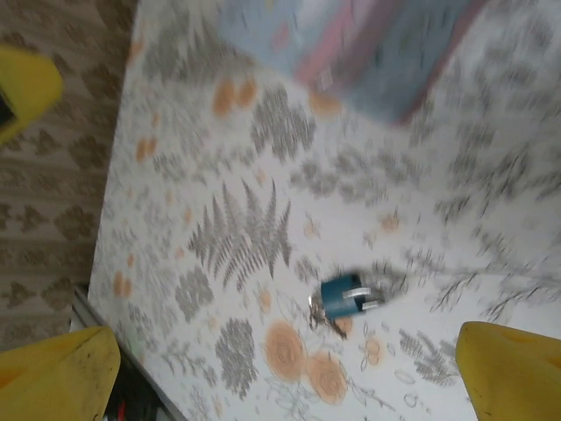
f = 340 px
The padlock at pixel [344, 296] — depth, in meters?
0.200 m

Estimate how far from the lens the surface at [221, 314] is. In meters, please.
0.310 m

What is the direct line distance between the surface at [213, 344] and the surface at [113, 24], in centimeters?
66.9 cm

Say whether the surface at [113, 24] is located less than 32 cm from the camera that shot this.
No

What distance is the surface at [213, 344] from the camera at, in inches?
12.3 in

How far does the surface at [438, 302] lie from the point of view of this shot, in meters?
0.175 m

